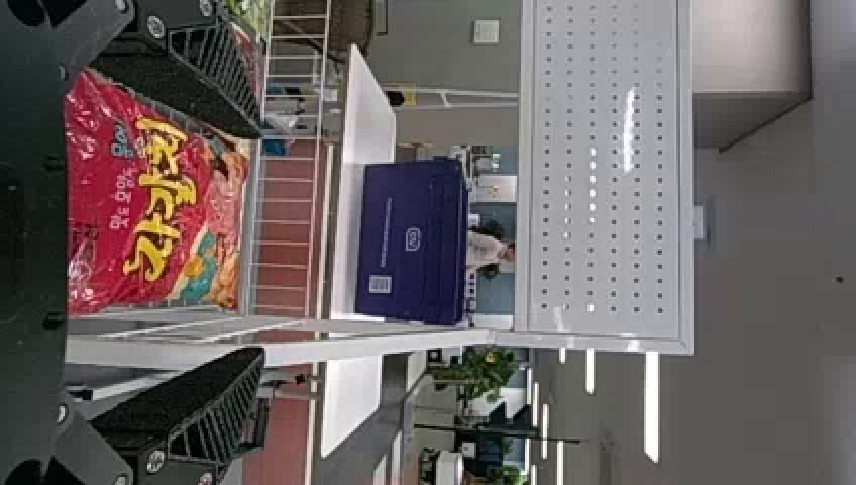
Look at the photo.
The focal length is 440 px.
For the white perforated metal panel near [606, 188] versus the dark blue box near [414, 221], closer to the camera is the white perforated metal panel.
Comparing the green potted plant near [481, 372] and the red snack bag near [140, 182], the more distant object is the green potted plant.
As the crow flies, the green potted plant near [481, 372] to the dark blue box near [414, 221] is 728.9 cm.
